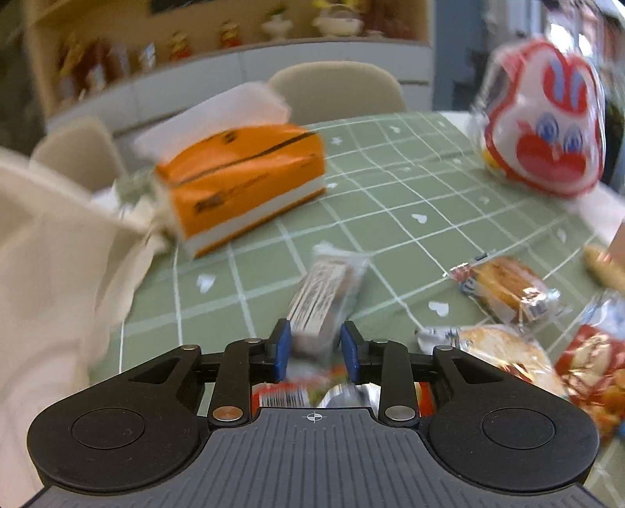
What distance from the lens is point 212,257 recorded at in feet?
0.78

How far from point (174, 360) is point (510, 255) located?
26.0 cm

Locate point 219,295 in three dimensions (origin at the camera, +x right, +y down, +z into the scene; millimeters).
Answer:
(-69, 27, 207)

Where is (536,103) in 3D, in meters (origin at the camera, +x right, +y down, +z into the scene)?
(0.260, -0.181, 0.229)

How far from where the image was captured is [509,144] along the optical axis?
0.27 m

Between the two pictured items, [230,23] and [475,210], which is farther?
[230,23]

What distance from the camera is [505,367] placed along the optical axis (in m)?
0.12

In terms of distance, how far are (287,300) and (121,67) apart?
1266 millimetres

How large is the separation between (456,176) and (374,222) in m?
0.16

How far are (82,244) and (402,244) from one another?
0.29 metres

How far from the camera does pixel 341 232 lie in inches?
9.96

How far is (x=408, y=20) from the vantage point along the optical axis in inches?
38.58

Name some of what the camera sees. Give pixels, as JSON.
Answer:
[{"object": "beige cloth bag", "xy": [51, 250]}, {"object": "small clear-wrapped brown snack bar", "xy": [326, 295]}]

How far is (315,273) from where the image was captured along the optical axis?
0.21 meters

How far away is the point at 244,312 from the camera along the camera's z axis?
0.19 metres

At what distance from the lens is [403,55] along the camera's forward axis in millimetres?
1001

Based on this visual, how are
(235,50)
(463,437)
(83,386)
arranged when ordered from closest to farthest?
1. (463,437)
2. (83,386)
3. (235,50)

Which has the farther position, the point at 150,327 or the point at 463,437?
the point at 150,327
